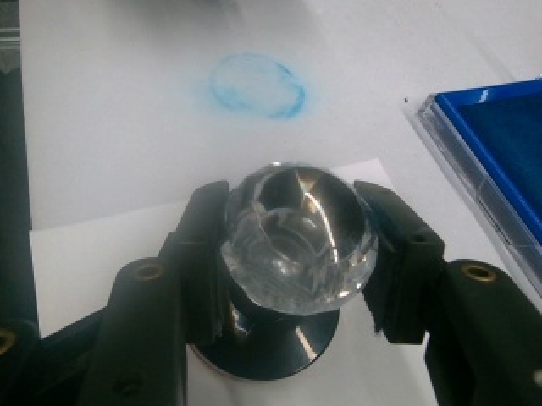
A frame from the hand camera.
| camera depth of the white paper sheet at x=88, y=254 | 13 cm |
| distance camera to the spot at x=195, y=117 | 17 cm |
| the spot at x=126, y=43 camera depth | 18 cm |
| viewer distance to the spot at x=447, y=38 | 24 cm |
